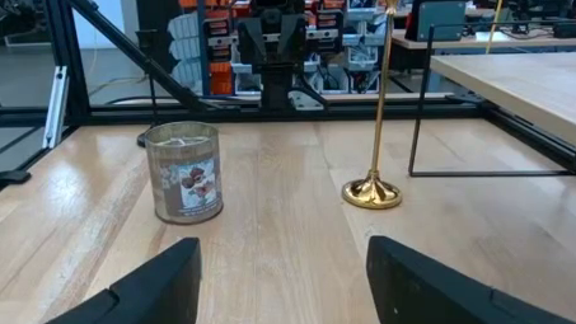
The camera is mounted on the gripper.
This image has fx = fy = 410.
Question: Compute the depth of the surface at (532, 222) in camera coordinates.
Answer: 44.5 centimetres.

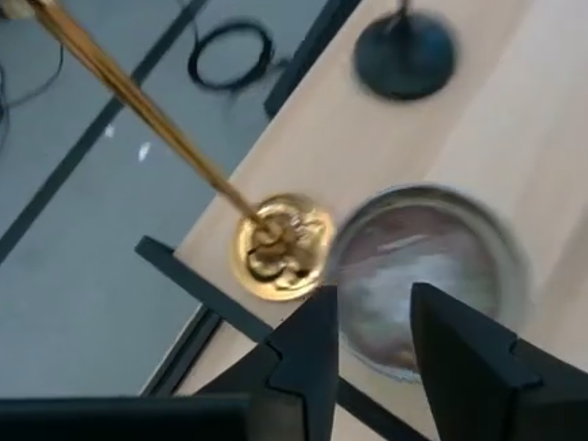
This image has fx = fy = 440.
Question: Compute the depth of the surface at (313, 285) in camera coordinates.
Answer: 25.5 centimetres.

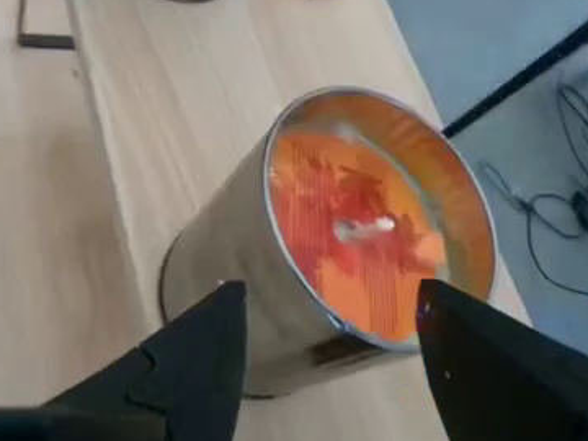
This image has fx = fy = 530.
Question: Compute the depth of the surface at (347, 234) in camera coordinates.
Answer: 13.9 centimetres.

